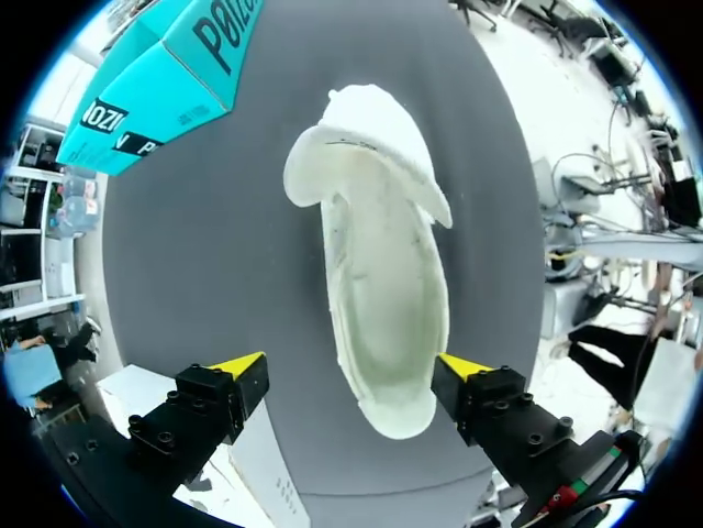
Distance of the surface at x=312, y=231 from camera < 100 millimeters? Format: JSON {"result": false}
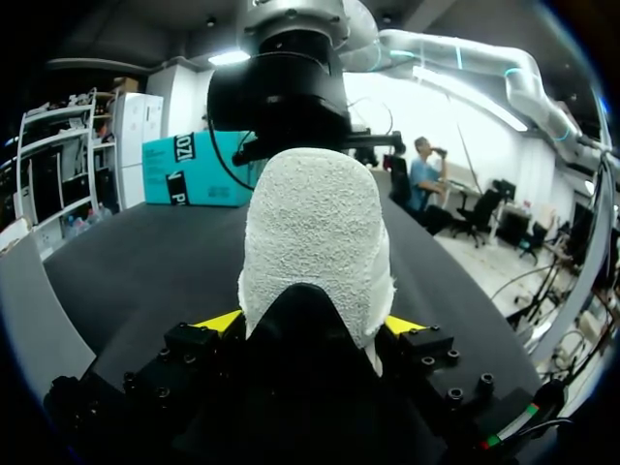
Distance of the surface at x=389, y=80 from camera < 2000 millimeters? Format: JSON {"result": false}
